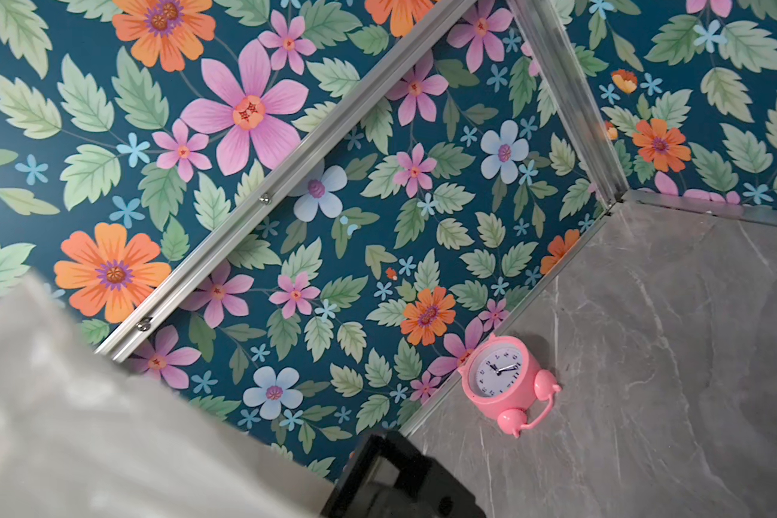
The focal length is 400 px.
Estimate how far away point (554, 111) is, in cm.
63.9
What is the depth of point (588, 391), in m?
0.502
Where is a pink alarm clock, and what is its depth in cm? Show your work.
Location: (508, 382)
Endpoints: (482, 411), (534, 359)
Size in the image = √((534 − 482)² + (411 − 359)²) = 74 px
Real size ≈ 9.5 cm
Depth = focal length × real size / size in the image = 400 × 9.5 / 74 = 51.4 cm
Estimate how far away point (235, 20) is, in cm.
46.5
